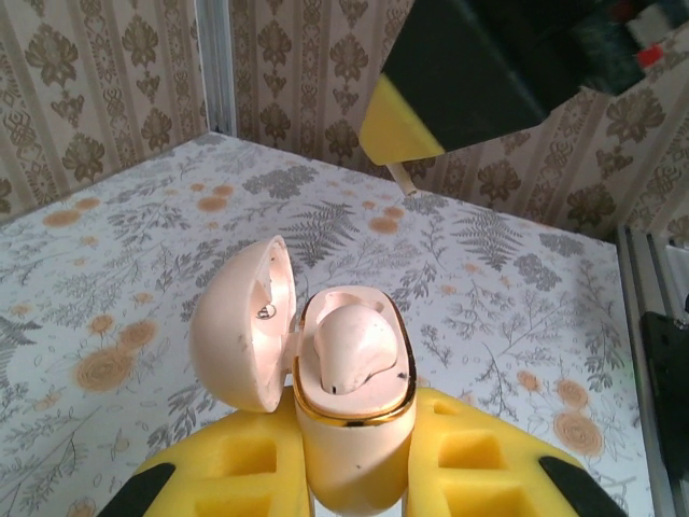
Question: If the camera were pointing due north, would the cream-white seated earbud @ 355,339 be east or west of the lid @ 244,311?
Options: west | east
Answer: east

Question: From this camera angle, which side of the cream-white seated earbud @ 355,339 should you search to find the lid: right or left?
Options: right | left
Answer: left

